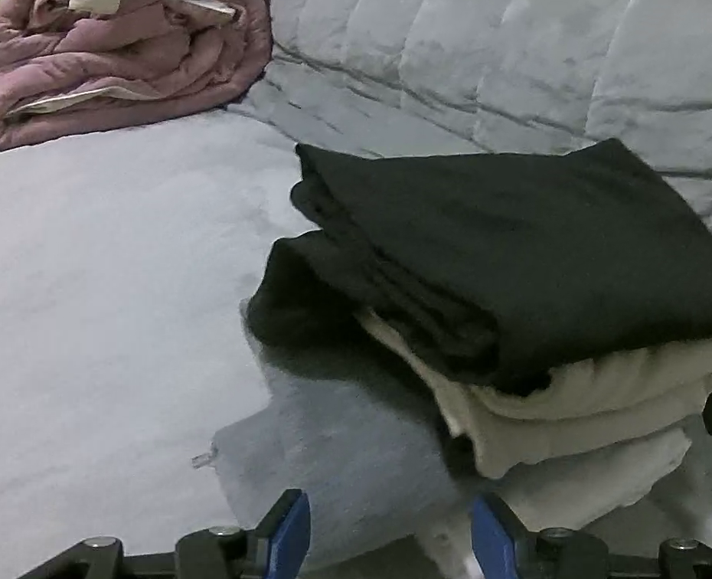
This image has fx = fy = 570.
### Compute the depth of the rolled mauve quilt seen at (127, 53) in camera coordinates.
A. 0.587 meters
B. 0.877 meters
B

### What's the camera's distance to the grey quilted comforter seen at (694, 31)?
A. 0.858 meters
B. 0.394 meters
B

### How far does the camera sit from the point at (145, 374)?
A. 0.537 meters
B. 0.354 meters
B

### What depth would a depth sensor at the camera report for the folded black garment seen at (510, 253)?
A. 0.383 meters
B. 0.193 meters
B

### Give me the depth of the grey plush bedspread seen at (4, 314).
A. 0.201 meters
B. 0.398 meters
C. 0.051 meters
D. 0.102 meters
B

